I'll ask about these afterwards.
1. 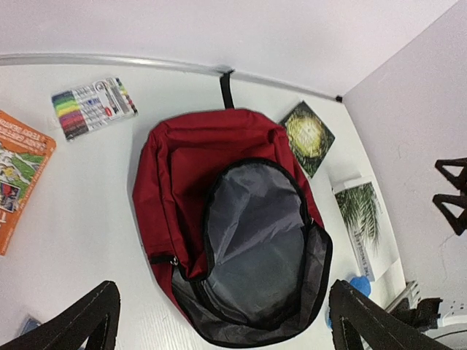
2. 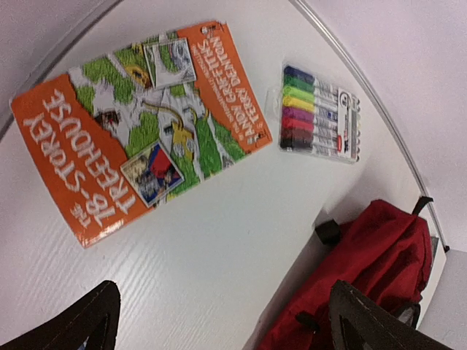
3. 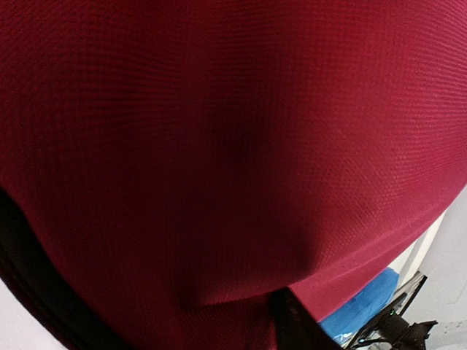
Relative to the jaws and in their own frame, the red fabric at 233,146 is 0.002 m to the right, 0.060 m up and 0.012 m forward.
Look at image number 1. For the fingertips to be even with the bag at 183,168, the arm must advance 0.269 m.
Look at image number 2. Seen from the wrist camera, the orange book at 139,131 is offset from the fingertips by 0.070 m to the left.
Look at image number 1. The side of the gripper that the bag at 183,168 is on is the left.
